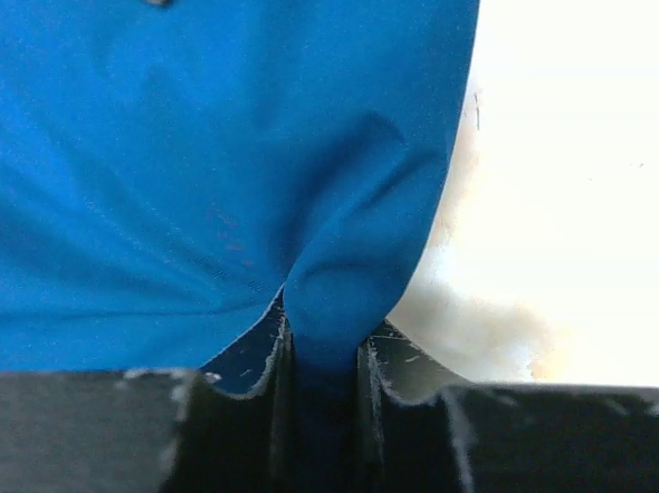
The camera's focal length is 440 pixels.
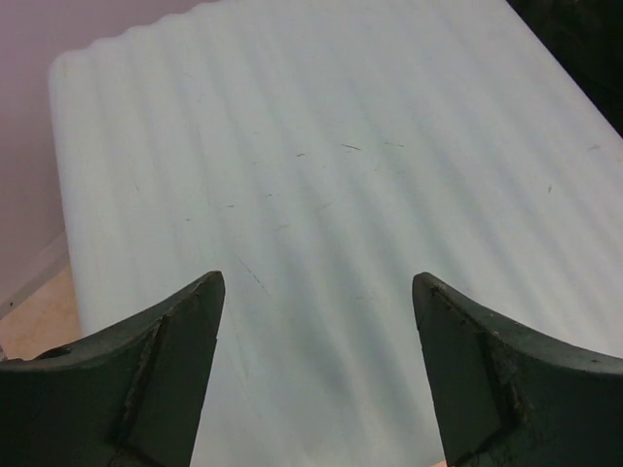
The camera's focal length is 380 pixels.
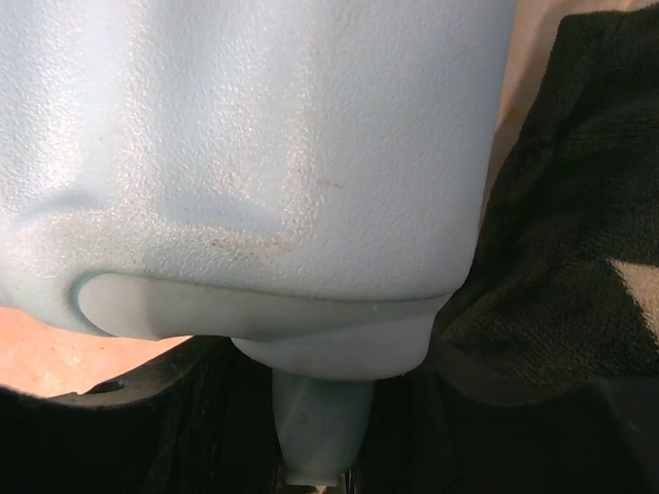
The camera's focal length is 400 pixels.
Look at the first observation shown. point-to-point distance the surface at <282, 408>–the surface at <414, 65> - 0.109 m
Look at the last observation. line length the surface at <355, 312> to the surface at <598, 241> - 0.132 m
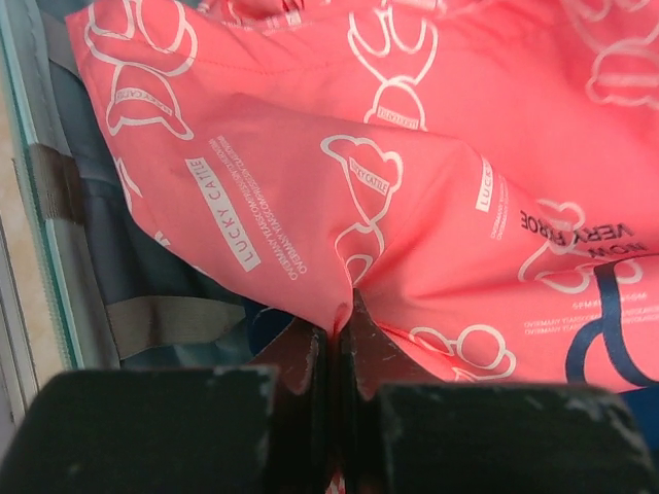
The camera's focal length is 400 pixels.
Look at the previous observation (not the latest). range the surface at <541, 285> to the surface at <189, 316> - 0.153 m
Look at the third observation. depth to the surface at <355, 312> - 0.071 m
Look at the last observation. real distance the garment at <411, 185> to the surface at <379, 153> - 0.016 m
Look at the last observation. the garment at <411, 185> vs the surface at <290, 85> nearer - the garment at <411, 185>
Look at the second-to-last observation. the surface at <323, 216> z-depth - 0.064 m
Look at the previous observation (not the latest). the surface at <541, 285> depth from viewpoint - 0.173 m
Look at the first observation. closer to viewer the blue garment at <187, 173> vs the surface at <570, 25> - the surface at <570, 25>
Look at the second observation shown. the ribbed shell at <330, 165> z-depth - 0.261 m
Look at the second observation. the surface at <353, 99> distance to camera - 0.279 m
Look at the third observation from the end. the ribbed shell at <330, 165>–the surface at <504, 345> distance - 0.198 m
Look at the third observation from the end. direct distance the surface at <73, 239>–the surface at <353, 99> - 0.223 m
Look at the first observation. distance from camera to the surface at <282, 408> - 0.075 m
